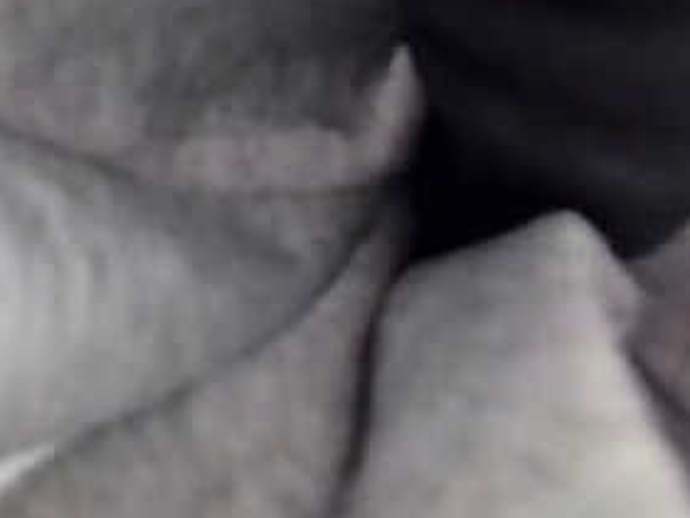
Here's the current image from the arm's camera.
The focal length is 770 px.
| the point at x=87, y=339 z distance from camera | 0.064 m |
| the point at x=112, y=50 z distance from camera | 0.069 m |
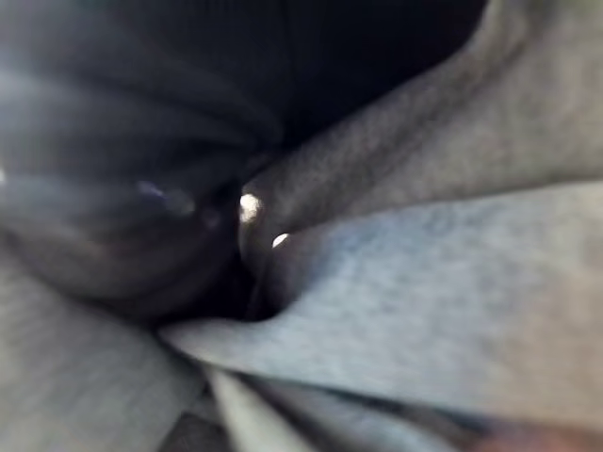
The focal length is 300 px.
| the point at x=595, y=354 z distance from camera | 0.042 m |
| the point at x=132, y=40 z distance from camera | 0.045 m |
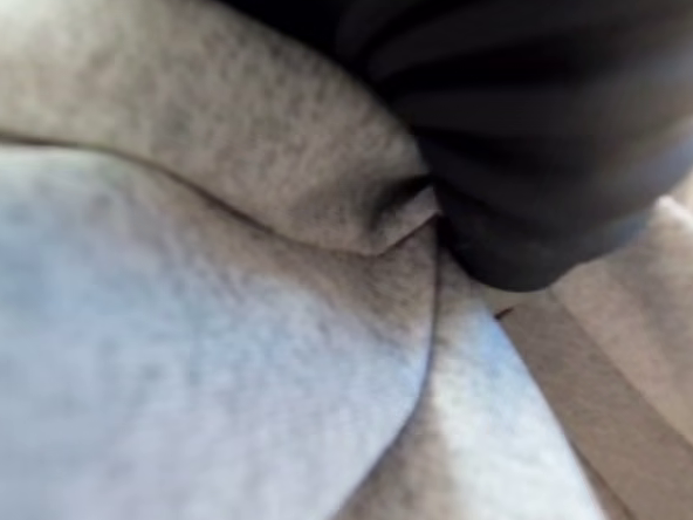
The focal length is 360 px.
| the point at x=116, y=144 z distance from camera | 0.058 m |
| the point at x=182, y=302 z distance from camera | 0.054 m |
